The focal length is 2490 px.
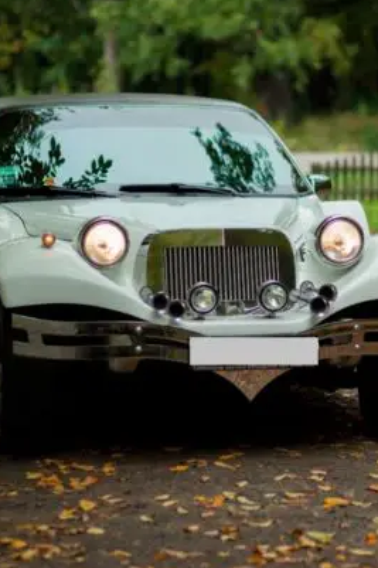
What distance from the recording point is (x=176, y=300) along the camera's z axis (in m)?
11.1

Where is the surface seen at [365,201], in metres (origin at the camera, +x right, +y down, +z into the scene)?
(2.68, -1.24, 37.78)

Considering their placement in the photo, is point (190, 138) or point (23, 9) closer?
point (190, 138)

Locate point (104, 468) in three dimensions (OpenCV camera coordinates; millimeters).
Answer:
(-379, 822, 11126)

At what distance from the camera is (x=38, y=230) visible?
11.7m

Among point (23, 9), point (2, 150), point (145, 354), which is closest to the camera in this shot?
point (145, 354)

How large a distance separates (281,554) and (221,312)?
2432mm

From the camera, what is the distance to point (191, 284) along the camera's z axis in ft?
36.8

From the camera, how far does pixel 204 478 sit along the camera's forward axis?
10.8m

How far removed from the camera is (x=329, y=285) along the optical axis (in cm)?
1130

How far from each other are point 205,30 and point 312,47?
3.50 meters

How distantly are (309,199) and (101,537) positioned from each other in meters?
3.45

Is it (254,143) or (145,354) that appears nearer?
(145,354)

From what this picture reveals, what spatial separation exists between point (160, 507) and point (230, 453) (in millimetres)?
1598

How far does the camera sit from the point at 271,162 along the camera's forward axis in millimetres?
12984

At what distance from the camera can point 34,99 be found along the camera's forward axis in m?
13.5

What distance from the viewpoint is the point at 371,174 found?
126 feet

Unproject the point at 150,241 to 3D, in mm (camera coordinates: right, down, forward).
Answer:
(-172, -191, 11232)

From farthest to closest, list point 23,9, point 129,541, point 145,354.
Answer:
point 23,9, point 145,354, point 129,541

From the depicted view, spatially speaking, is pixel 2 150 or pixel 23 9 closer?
pixel 2 150

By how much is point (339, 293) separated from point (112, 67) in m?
61.5

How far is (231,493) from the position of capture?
33.9ft

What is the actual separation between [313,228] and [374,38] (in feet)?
215
